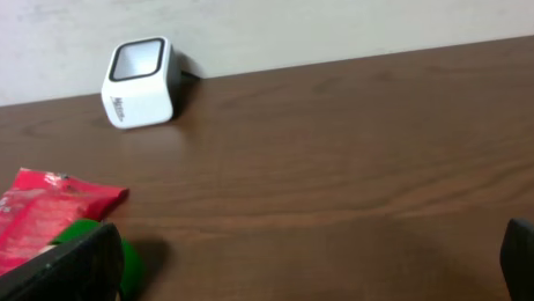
For the fingers to line up with the white cube scanner, the hand should shift 8.6 inches to the left.
The lateral shift required before the jaws line up with the package at pixel [50, 199] is 9.3 inches to the left.
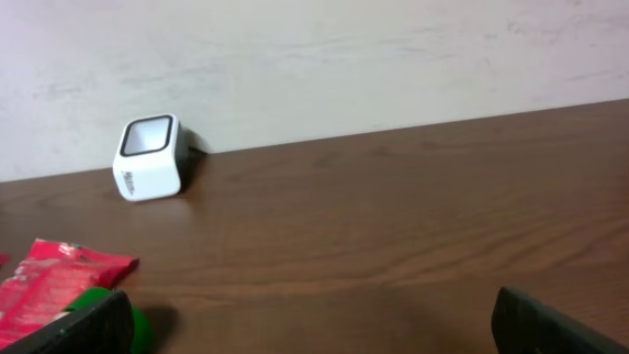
For the fingers to line up with the package at pixel [64, 268], the hand should shift 9.3 inches to the left.
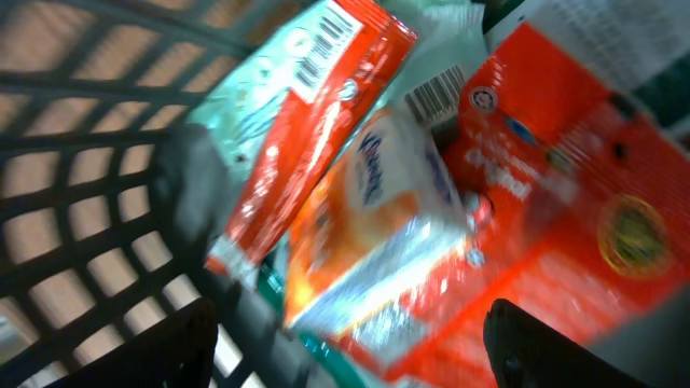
For the fingers to line up with the large orange-red snack bag at pixel [360, 41], the hand should shift 0.2 inches to the right.
